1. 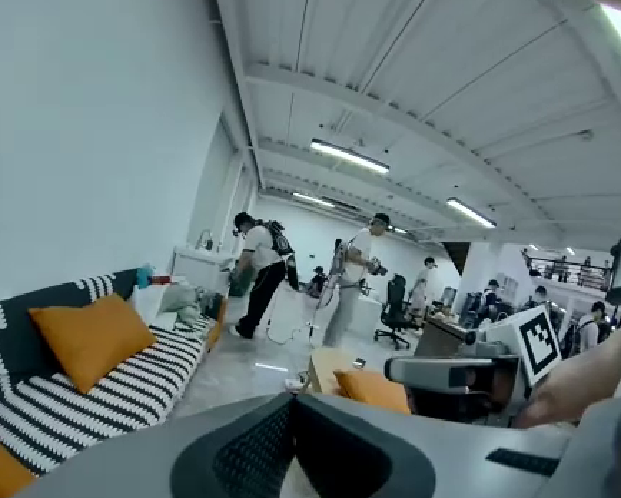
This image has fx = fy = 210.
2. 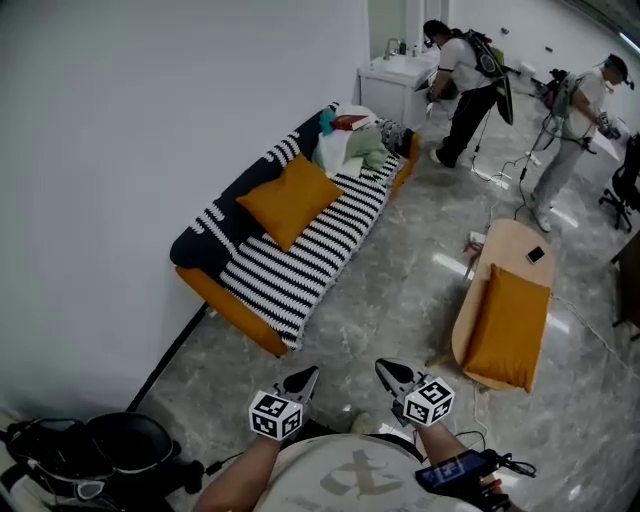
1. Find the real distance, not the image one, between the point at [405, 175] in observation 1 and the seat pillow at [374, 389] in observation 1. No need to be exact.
About 3.7 metres
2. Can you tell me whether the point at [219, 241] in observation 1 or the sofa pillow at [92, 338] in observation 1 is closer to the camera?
The sofa pillow at [92, 338] in observation 1
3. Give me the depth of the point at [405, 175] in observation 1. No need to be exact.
About 3.6 metres
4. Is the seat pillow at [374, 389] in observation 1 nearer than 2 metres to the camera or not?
Yes
